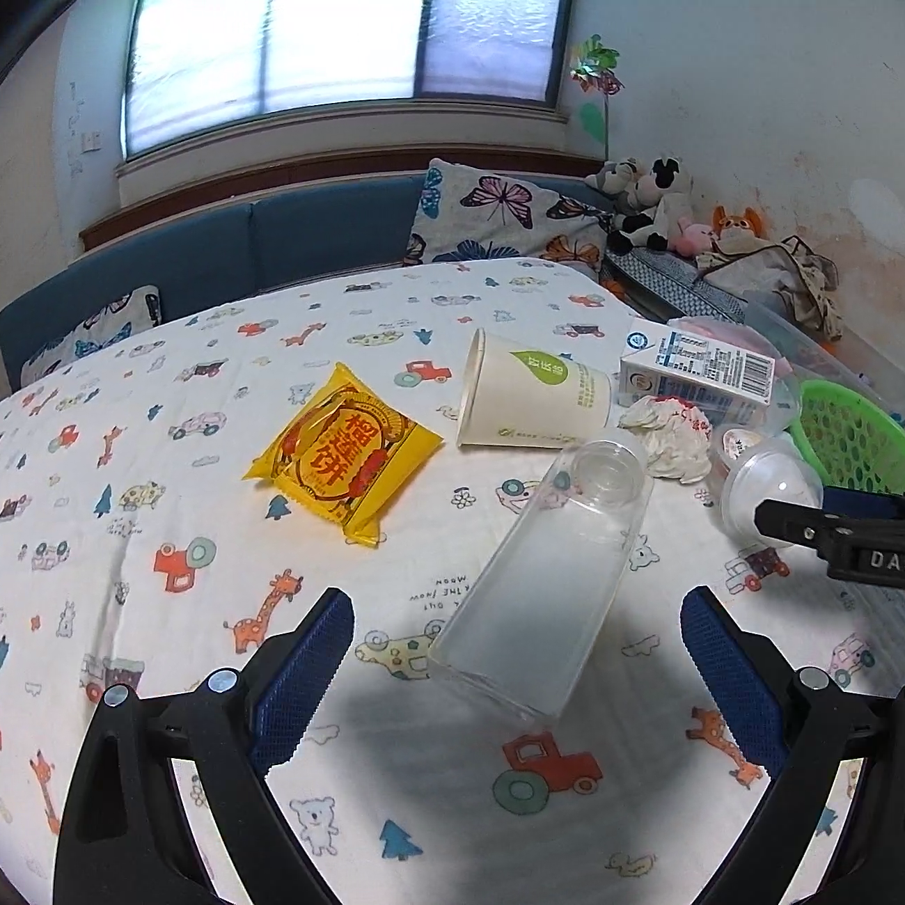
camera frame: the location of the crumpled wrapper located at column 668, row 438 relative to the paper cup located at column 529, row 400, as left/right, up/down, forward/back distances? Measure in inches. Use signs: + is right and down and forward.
(3.3, 0.7, 0.6)
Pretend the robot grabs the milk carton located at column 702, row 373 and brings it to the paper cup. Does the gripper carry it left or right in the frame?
left
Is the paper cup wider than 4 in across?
no
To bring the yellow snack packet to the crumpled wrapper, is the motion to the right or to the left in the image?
right
